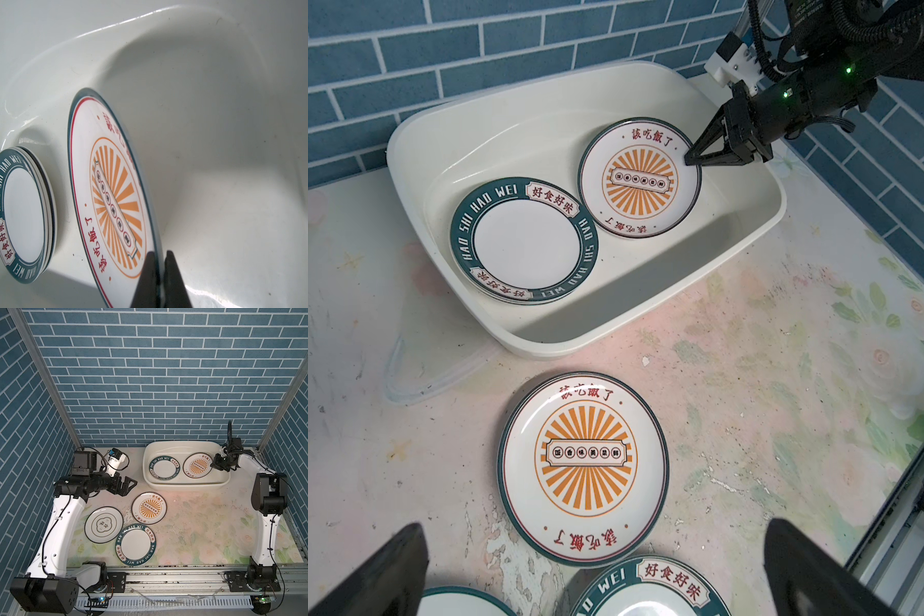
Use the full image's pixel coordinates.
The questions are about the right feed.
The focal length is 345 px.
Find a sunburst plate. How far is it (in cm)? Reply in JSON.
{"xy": [639, 178], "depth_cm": 51.8}
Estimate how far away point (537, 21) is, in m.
0.455
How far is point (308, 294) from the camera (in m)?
0.381
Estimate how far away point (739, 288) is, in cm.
51.4
